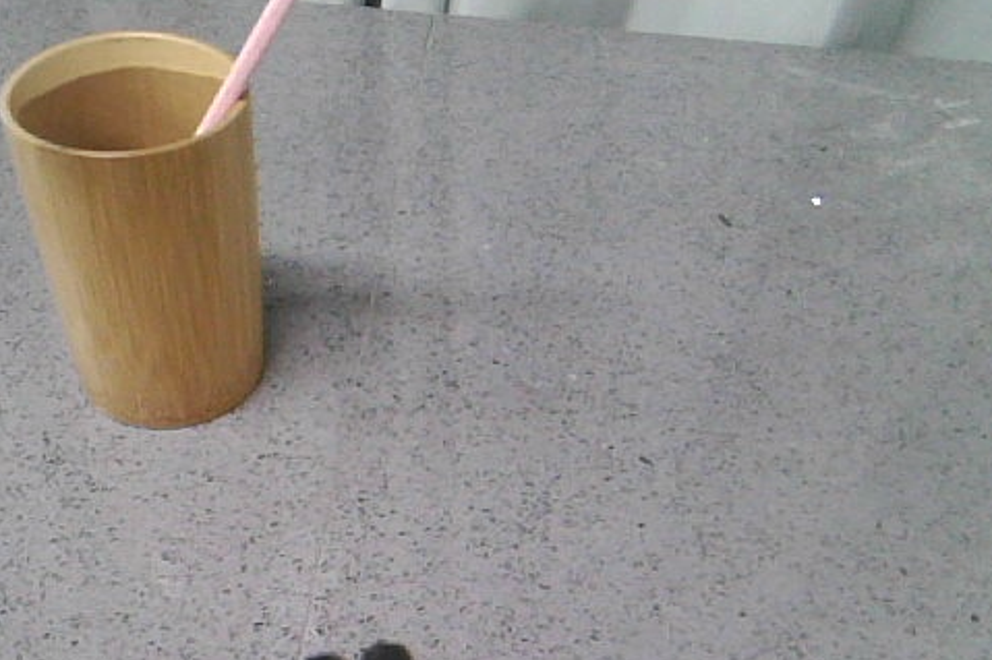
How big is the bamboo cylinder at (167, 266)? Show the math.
Actual size ≈ 14.6 cm
Endpoints: (104, 34), (209, 419)
Size in the image = √((209 - 104)² + (419 - 34)²) = 399 px
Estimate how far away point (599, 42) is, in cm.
62.8
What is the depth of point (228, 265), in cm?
36.3
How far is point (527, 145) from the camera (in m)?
0.556
